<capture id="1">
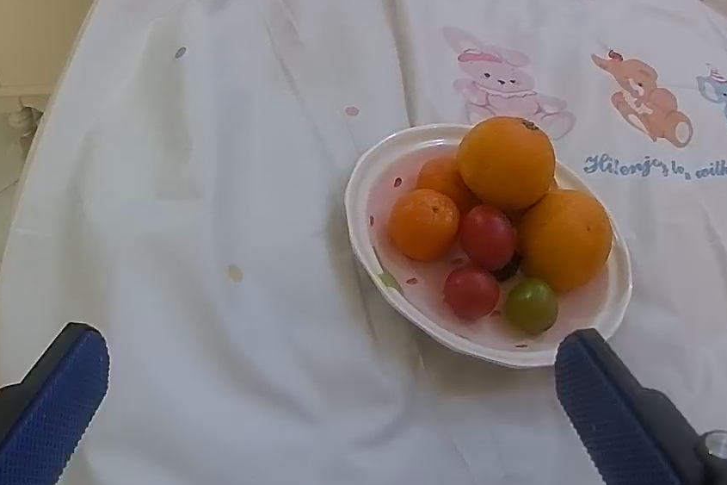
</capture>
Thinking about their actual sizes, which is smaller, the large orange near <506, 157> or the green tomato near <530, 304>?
green tomato
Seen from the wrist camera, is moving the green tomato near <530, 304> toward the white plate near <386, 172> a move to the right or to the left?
left
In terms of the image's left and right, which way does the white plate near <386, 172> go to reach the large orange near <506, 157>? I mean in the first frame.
right
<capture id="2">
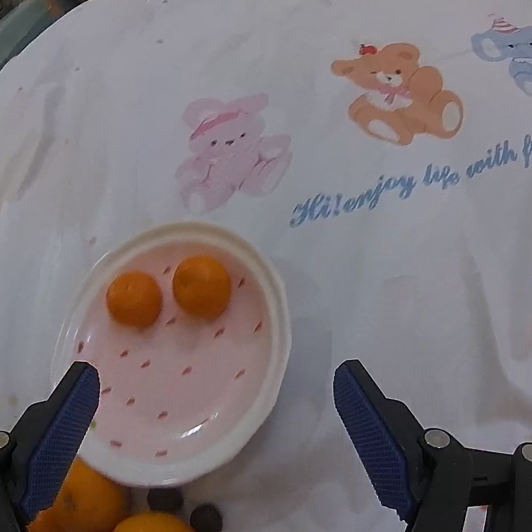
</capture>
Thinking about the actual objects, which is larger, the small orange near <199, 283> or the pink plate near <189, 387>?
pink plate
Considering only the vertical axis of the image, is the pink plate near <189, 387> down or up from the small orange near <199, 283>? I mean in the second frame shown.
down
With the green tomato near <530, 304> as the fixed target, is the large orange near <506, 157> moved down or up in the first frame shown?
down
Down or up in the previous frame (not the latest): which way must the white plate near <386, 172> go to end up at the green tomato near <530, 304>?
down
